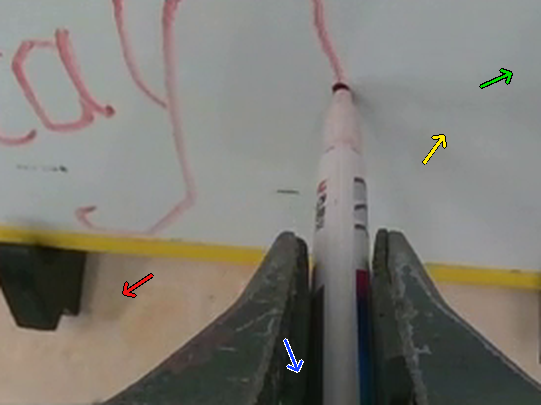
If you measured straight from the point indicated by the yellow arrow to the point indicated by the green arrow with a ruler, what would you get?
1.0 in.
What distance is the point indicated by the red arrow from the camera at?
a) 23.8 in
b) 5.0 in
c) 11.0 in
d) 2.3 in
c
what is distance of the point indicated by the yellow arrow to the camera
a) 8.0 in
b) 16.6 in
a
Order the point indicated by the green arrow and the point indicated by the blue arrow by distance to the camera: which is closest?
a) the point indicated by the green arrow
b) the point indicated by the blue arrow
b
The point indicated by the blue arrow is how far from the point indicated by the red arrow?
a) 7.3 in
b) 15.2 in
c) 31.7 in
a
